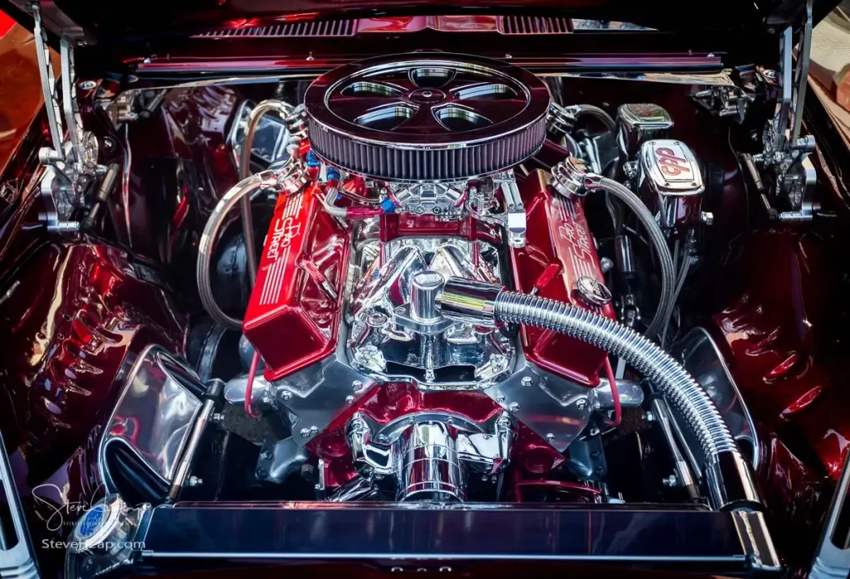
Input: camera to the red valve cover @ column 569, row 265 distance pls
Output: I'd say 1.72 meters.
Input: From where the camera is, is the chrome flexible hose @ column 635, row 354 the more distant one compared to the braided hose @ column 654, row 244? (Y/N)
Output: N.
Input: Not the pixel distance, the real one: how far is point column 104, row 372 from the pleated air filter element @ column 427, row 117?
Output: That's roughly 0.59 meters.
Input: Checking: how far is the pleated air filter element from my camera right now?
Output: Approximately 1.58 meters.
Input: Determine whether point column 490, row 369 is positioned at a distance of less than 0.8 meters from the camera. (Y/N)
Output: N.
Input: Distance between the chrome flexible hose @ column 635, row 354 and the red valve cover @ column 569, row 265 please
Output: Straight line: 0.25 meters.
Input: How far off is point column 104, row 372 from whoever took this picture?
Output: Roughly 1.67 meters.
